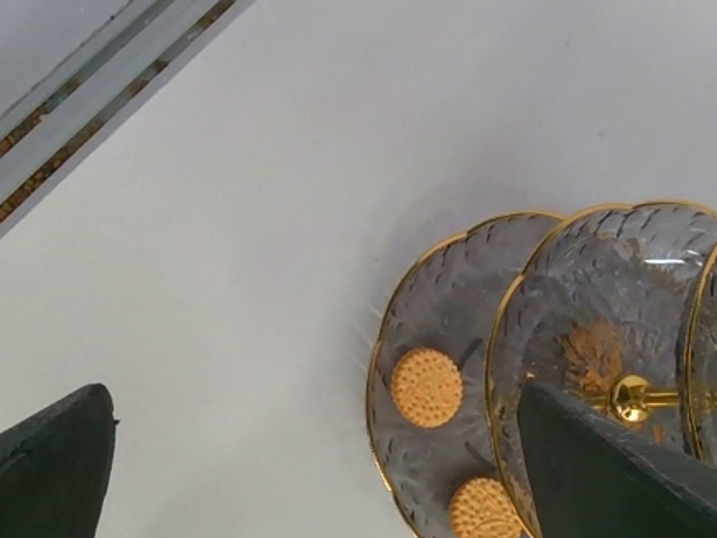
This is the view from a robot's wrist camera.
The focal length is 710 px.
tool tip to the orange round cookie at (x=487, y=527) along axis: 0.09 m
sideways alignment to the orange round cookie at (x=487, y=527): 0.10 m right
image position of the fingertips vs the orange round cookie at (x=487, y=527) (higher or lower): higher
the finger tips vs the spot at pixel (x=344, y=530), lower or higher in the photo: higher
